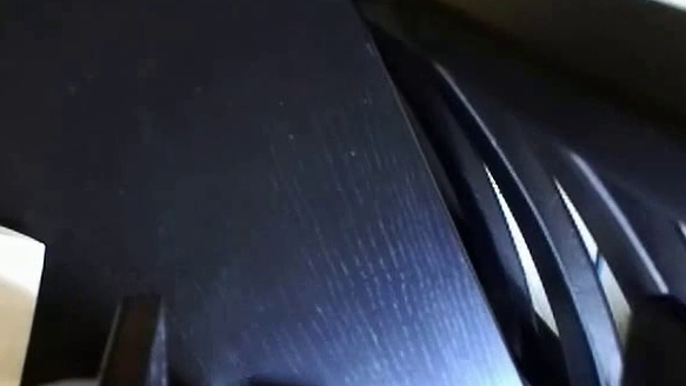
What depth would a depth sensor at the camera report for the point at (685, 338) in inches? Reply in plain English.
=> Measured from the camera, the point at (685, 338) is 5.8 inches away.
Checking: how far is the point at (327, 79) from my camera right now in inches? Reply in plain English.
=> The scene depth at the point at (327, 79) is 15.5 inches.
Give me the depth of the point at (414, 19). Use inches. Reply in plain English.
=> In this image, the depth of the point at (414, 19) is roughly 13.3 inches.
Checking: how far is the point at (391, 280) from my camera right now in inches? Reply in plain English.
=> The distance between the lens and the point at (391, 280) is 17.7 inches.
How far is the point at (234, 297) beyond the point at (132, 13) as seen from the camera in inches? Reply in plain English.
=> In this image, the point at (234, 297) is behind the point at (132, 13) by roughly 3.1 inches.
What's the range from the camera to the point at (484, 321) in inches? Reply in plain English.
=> The z-distance from the camera to the point at (484, 321) is 18.4 inches.
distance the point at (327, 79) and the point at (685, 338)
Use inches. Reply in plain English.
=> From the point at (327, 79) to the point at (685, 338) it is 10.4 inches.
